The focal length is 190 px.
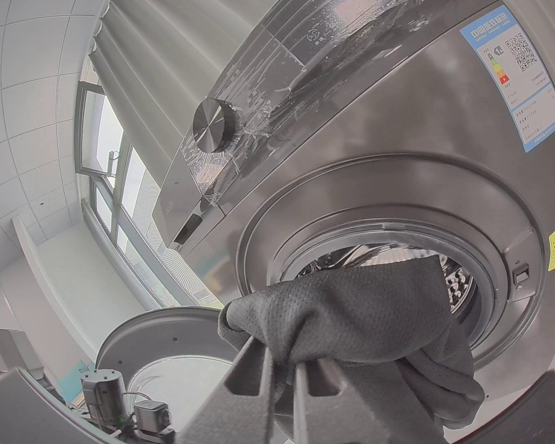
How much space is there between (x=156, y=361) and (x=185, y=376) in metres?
0.057

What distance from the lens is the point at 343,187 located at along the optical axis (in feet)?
0.577

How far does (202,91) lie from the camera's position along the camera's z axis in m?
0.717

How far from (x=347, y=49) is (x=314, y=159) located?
0.314ft

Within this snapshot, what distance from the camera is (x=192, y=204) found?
0.261m

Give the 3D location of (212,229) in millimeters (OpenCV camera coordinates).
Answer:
(-96, 11, 280)

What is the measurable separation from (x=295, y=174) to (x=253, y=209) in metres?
0.072

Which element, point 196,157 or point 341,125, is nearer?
point 341,125

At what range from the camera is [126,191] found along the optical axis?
197.0 centimetres

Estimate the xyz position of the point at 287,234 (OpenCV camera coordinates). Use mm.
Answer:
(12, 15, 237)

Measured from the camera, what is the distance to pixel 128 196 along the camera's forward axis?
198.4 centimetres

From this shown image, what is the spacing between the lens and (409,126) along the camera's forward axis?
0.121m

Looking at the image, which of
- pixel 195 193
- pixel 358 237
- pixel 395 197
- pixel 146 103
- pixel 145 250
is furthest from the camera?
pixel 145 250

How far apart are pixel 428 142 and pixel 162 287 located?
3.001 metres

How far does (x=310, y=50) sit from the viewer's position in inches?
4.66

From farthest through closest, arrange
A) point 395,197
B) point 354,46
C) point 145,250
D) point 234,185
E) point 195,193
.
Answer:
point 145,250, point 195,193, point 234,185, point 395,197, point 354,46

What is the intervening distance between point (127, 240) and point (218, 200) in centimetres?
305.6

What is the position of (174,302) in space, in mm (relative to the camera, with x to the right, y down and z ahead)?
(-1419, 1102, 2366)

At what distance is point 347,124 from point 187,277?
7.937ft

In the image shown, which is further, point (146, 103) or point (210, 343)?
point (146, 103)

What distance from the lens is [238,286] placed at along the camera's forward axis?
33.0 cm

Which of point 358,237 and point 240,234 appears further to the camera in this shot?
point 240,234

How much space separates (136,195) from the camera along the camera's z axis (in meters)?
1.905
